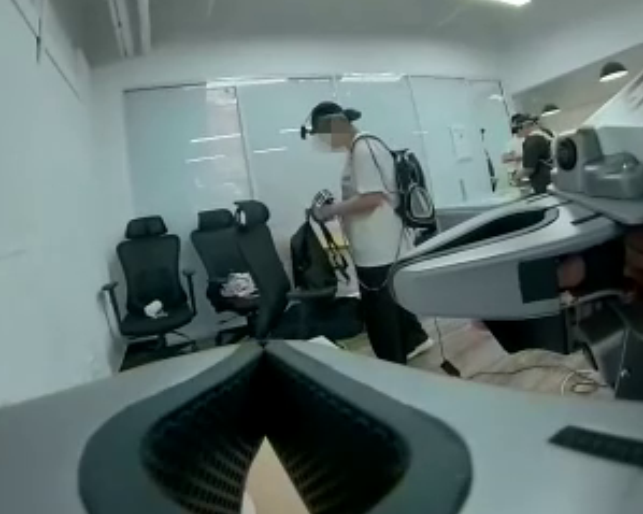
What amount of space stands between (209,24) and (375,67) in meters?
1.933

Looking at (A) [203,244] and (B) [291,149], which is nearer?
(A) [203,244]

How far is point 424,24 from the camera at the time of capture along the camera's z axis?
3.653 m

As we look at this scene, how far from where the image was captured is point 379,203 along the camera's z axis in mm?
1597

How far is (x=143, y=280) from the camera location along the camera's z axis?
7.582 feet

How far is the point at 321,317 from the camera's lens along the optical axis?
1774mm

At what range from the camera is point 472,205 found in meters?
3.275

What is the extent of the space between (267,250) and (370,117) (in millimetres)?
2286

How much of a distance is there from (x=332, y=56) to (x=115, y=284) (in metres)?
3.093

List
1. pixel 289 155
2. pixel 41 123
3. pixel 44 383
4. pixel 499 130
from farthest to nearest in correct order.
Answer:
pixel 499 130 → pixel 289 155 → pixel 41 123 → pixel 44 383

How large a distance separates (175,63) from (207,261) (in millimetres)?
1867

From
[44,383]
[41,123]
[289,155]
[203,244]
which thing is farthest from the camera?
[289,155]

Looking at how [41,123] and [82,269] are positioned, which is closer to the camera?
[41,123]

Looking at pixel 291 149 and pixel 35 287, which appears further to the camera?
pixel 291 149

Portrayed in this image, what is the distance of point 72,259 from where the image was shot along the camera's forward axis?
4.790 ft

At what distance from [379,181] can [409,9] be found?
350.3 centimetres

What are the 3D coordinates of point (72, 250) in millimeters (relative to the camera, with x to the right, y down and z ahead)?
(-1366, 19, 1483)

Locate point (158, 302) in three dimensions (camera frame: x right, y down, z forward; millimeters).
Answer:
(-1215, 382, 2286)

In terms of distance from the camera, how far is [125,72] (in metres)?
2.222

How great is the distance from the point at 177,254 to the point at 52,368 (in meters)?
1.497

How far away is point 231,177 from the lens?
2809 mm

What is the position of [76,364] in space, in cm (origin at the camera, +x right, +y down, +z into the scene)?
(-116.3, 59.2, 132.4)

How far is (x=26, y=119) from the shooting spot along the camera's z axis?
946 mm
